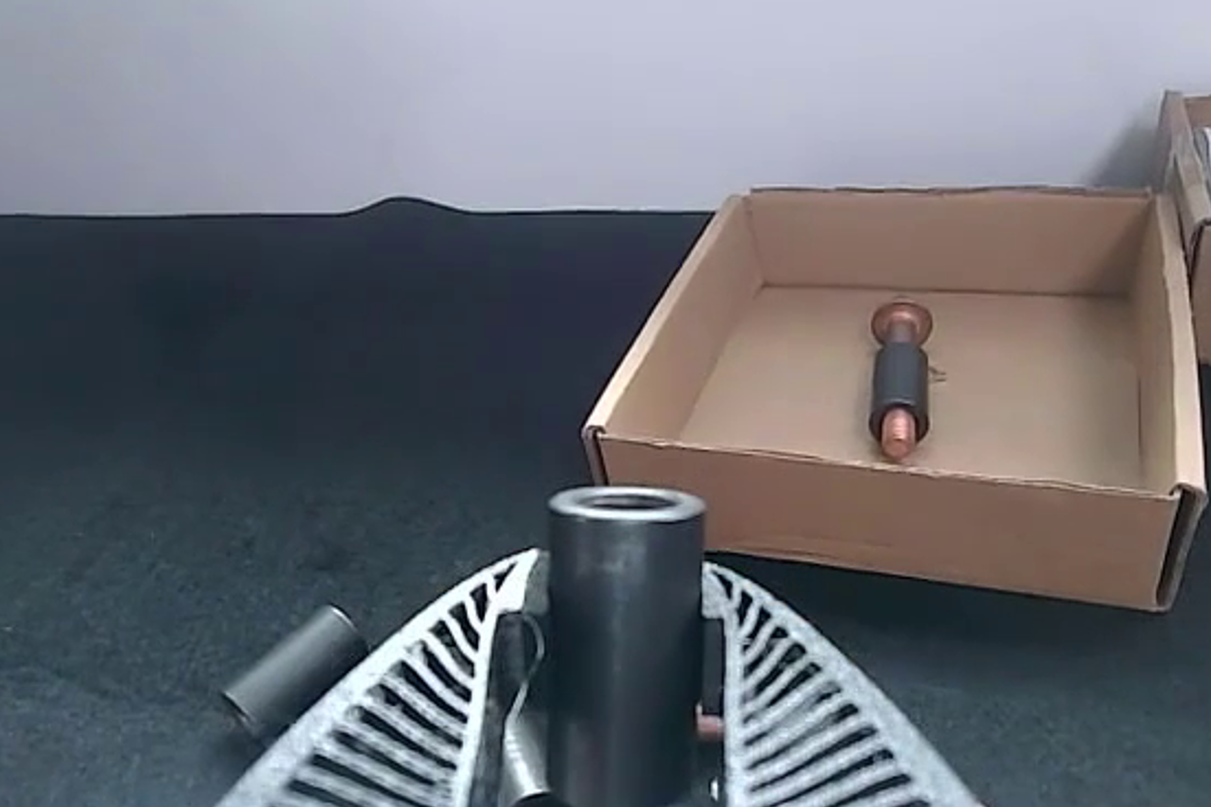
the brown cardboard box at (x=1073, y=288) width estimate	16.0 cm
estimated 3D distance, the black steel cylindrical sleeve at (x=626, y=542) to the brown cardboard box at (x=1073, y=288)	30.6 cm
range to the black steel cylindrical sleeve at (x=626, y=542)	11.8 cm
